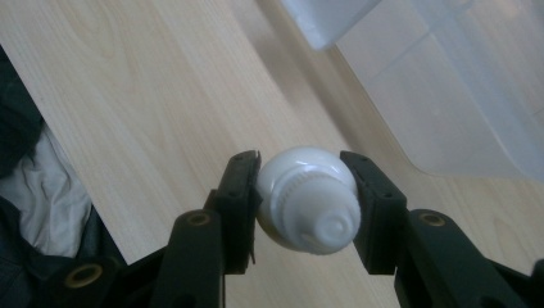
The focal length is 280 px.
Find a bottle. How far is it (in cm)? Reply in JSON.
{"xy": [308, 214], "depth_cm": 7.1}
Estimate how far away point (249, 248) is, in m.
0.08
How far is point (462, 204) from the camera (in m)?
0.22
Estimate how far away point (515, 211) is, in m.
0.22
